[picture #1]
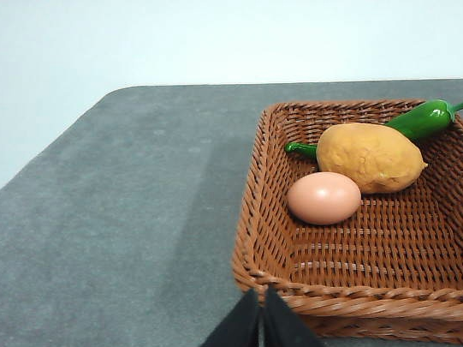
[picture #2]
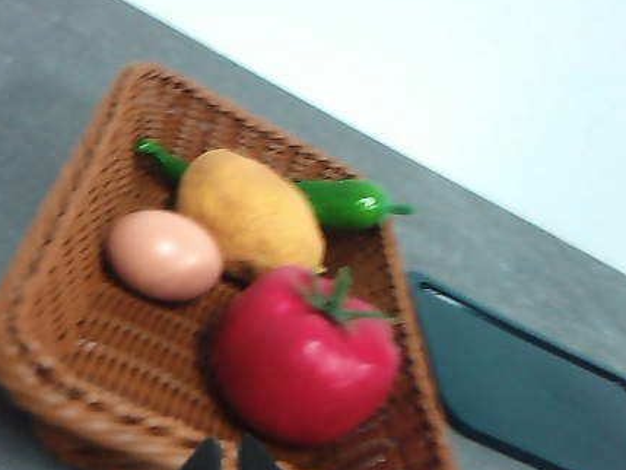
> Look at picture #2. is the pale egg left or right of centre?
left
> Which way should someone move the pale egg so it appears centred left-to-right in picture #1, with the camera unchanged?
left
